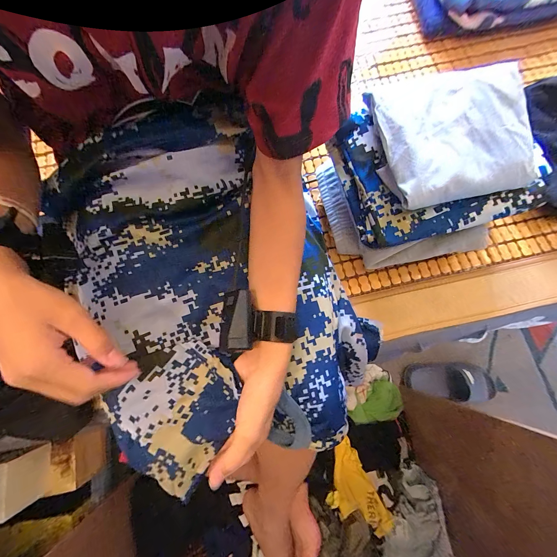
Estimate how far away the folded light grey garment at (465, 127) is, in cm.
34.7
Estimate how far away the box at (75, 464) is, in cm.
57.6
